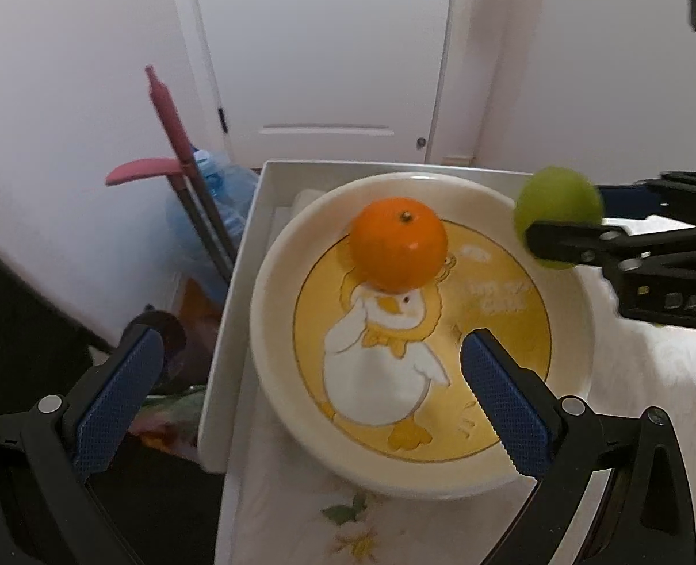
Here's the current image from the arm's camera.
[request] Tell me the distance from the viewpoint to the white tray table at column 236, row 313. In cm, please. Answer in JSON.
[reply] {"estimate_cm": 17.5}
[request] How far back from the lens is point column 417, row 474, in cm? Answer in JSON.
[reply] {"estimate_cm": 14.8}
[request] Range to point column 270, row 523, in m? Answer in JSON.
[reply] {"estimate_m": 0.146}
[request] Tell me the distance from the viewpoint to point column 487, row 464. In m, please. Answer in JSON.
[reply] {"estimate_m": 0.149}
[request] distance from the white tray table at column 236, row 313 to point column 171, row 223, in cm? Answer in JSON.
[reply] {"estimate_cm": 71.0}
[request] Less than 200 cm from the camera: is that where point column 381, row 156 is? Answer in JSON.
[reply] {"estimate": true}
